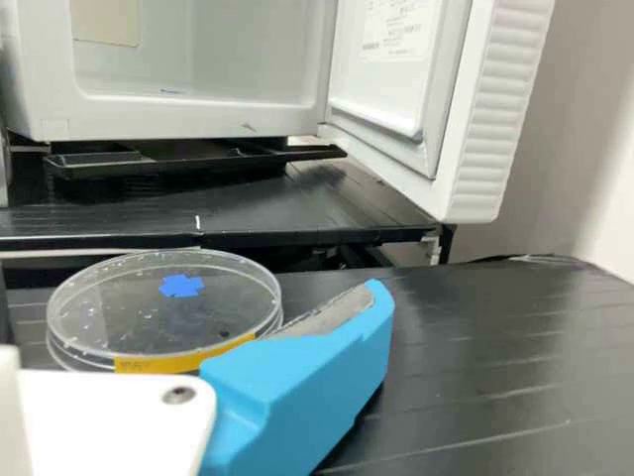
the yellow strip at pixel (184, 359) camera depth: 156 mm.
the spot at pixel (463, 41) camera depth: 235 mm.
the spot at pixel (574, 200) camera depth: 321 mm.
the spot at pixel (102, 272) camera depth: 200 mm.
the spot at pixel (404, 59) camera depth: 304 mm.
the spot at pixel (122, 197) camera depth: 350 mm.
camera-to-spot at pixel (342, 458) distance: 130 mm.
